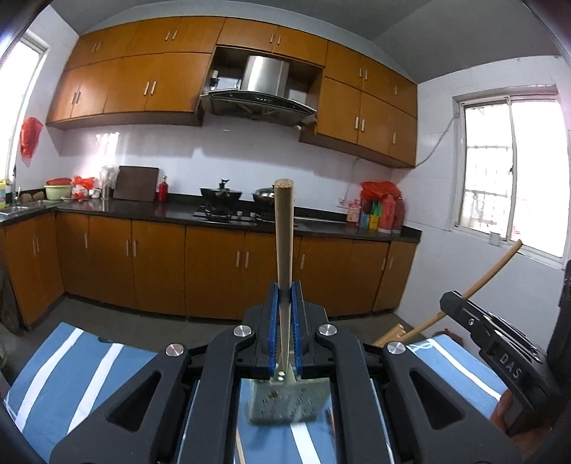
[request] the surface at 155,286 or the pale green perforated utensil holder located at 286,402 nearer to camera
[reply] the pale green perforated utensil holder located at 286,402
[request] Which is closer: the surface at 281,403, the surface at 433,235?
[reply] the surface at 281,403
[request] The surface at 243,178 farther than the surface at 253,367 by? In inches, please.
[reply] around 69.7 inches
[request] camera to the surface at 276,287 distance pls
In inches, please.
[reply] around 4.4 inches
[request] the depth at the surface at 126,241? In inches, please.
[reply] around 45.5 inches
